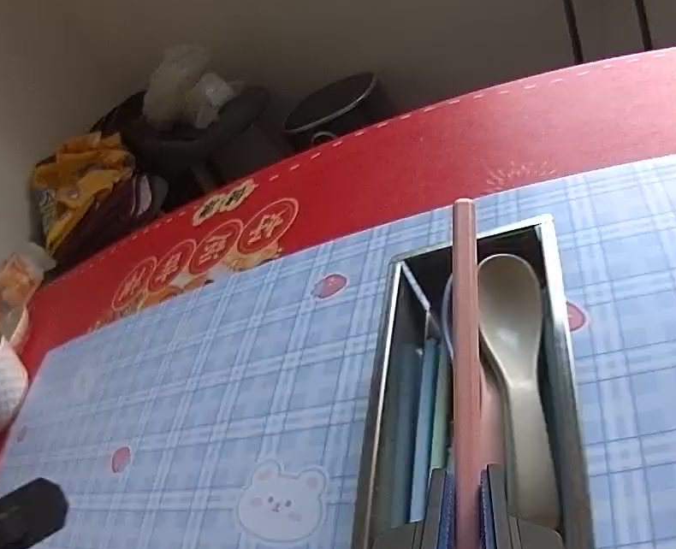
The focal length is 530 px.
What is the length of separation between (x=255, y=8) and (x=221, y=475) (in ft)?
3.88

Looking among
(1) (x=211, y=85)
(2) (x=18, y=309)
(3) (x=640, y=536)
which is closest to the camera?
(3) (x=640, y=536)

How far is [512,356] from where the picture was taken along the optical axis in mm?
236

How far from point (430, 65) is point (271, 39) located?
39.9 cm

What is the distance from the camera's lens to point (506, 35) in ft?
3.62

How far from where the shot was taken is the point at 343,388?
0.32m

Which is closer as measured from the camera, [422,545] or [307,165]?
[422,545]

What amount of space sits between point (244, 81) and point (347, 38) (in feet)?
0.88

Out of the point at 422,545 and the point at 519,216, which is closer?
the point at 422,545

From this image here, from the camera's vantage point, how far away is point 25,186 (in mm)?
1110

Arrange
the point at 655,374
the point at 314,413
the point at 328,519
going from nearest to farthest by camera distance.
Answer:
the point at 655,374
the point at 328,519
the point at 314,413

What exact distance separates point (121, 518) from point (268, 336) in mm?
179

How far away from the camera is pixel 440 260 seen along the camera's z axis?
29.8cm

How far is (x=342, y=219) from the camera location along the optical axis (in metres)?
0.46

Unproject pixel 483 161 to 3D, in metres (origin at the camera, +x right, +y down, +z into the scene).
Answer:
(0.116, -0.096, 0.420)

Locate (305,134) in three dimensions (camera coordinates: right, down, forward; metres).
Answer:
(-0.080, -0.311, 1.157)

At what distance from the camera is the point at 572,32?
992 mm

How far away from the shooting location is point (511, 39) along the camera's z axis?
1106mm

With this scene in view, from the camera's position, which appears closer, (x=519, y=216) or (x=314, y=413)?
(x=314, y=413)

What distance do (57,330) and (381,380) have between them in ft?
2.06

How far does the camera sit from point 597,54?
1036mm

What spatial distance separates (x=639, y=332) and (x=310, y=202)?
35.3 cm

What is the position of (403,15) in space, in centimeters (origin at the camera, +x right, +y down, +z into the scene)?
(11.9, -61.0, 113.3)
